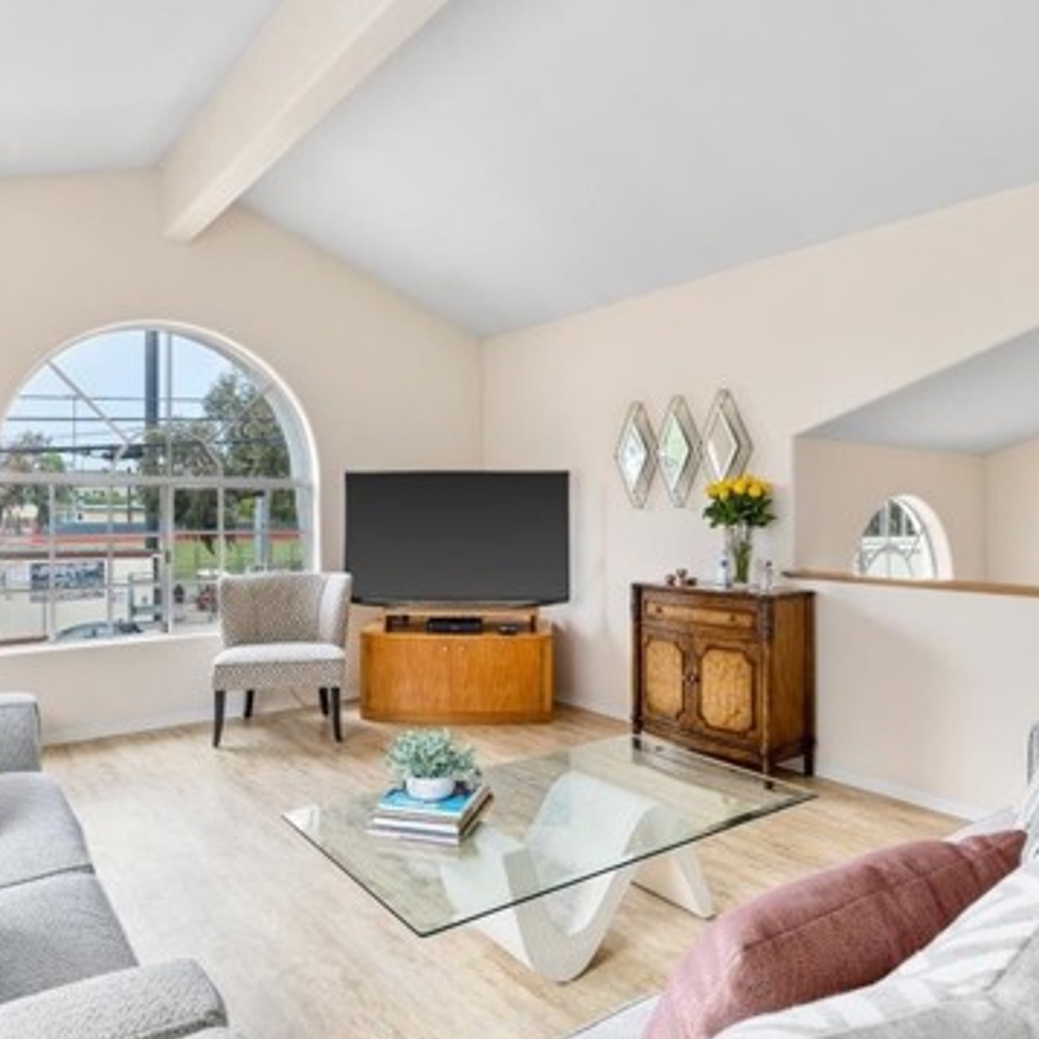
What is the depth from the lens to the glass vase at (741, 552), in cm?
400.0
